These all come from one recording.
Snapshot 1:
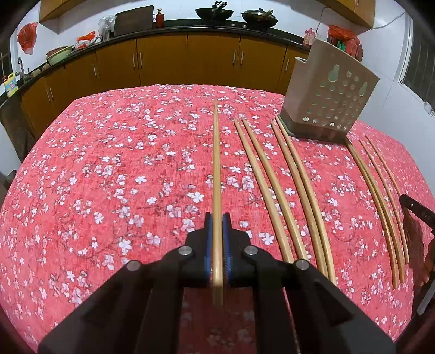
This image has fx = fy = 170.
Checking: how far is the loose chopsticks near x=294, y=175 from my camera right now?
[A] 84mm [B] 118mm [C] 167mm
C

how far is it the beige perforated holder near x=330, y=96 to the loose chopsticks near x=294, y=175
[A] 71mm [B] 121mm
B

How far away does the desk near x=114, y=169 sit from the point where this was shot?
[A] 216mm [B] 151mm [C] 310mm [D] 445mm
B

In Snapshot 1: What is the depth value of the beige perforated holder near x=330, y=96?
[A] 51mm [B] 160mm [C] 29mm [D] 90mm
B

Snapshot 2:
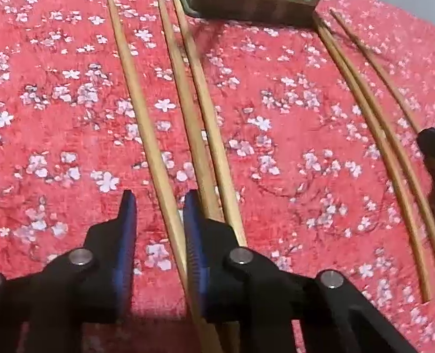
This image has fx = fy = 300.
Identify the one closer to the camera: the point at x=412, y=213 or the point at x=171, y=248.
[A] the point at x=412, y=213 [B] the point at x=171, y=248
B

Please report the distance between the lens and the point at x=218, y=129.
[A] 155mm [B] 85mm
A

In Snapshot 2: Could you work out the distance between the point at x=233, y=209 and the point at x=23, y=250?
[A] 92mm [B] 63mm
A

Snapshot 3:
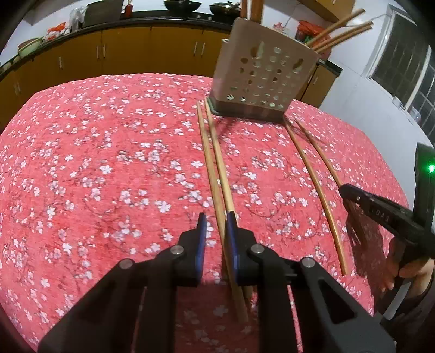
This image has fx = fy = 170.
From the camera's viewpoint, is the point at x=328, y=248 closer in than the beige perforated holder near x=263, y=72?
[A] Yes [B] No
A

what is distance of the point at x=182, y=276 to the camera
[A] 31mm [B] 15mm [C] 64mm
C

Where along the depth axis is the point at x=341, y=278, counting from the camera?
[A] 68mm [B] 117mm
B

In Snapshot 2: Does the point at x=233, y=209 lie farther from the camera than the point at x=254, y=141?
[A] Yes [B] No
B

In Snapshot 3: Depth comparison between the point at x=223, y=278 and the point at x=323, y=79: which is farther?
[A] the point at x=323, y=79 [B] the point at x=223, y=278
A

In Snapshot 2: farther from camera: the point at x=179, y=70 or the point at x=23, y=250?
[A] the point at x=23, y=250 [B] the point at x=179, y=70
B

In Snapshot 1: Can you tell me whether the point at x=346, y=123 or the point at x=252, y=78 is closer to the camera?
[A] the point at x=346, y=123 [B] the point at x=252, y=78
A

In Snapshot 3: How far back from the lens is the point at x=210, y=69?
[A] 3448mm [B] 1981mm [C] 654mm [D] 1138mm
D

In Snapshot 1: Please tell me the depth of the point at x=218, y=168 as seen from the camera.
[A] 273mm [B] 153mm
B

